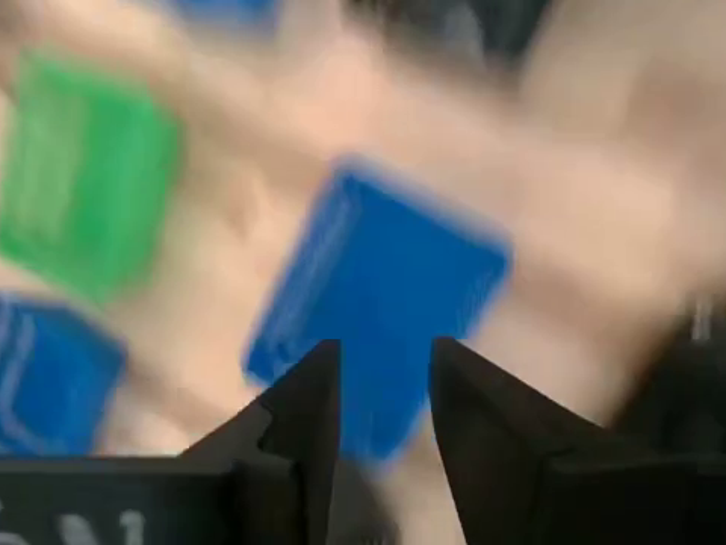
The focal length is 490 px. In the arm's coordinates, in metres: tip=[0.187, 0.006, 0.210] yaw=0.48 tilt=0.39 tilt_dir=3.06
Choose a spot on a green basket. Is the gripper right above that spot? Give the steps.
Green basket: pixel (89, 173)
Spot straight below the gripper: (461, 260)
Gap right in the picture ≈ -0.299 m
Gap up in the picture ≈ 0.053 m
Picture right, in the arm's axes = (cos(yaw), sin(yaw)) = (cos(0.48), sin(0.48)) = (0.887, 0.462)
Picture up, in the arm's axes = (-sin(yaw), cos(yaw)) = (-0.462, 0.887)
Move = gap right × picture right + gap up × picture up = -0.299 × (0.887, 0.462) + 0.053 × (-0.462, 0.887) = (-0.290, -0.091) m
New position = tip + move = (0.187, 0.006) + (-0.290, -0.091) = (-0.103, -0.085) m
Length of the move = √((-0.290)² + (-0.091)²) = 0.304 m
Lined up (within 0.02 m)? 0.304 ≥ 0.02, so no
